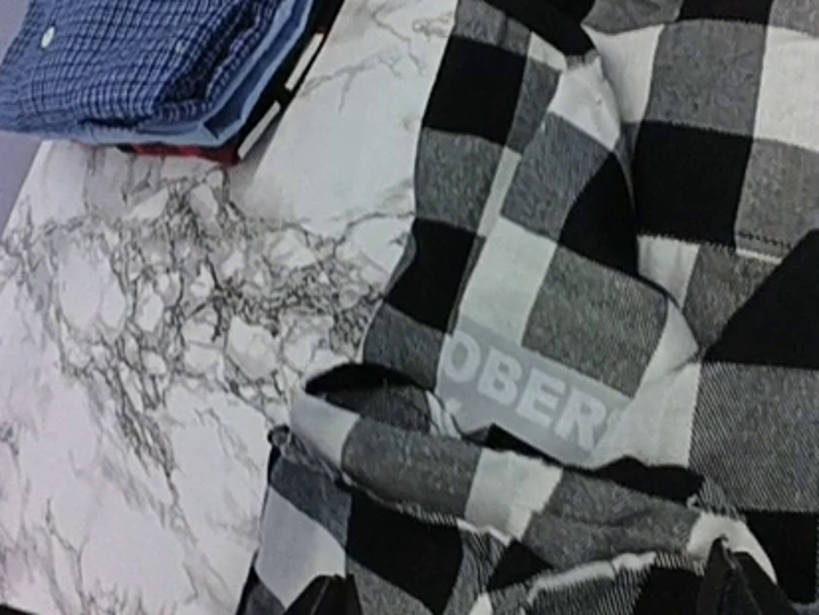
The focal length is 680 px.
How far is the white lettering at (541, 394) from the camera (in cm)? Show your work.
Actual span ≈ 1.5 cm
Endpoints: (532, 421), (549, 376)
Apparent span = sqrt((549 - 532)^2 + (421 - 376)^2) = 48 px
Depth = focal length * actual span / apparent span = 680 * 1.5 / 48 = 21.2 cm
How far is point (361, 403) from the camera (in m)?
0.214
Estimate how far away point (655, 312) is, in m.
0.189
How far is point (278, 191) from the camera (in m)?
0.321
